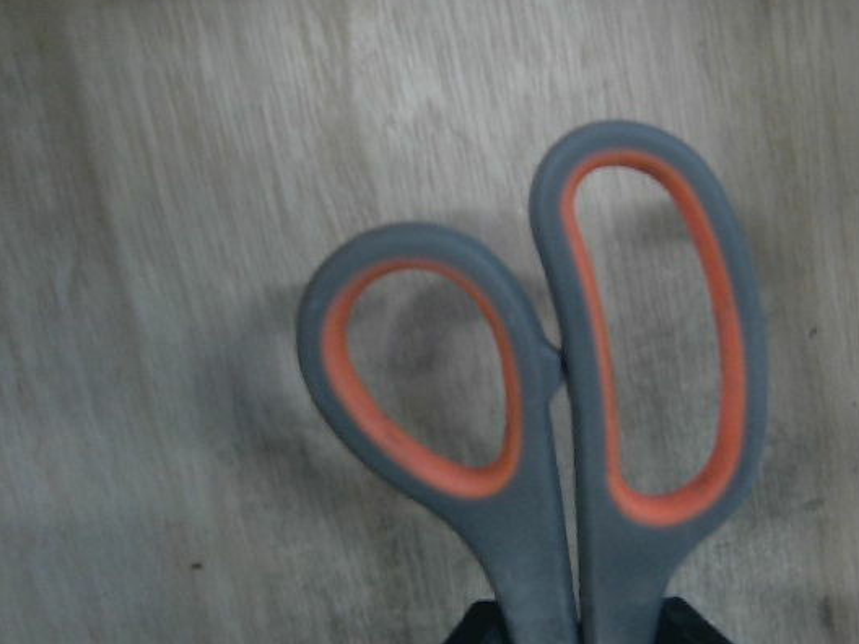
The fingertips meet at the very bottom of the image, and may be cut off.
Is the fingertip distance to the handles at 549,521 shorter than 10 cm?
yes
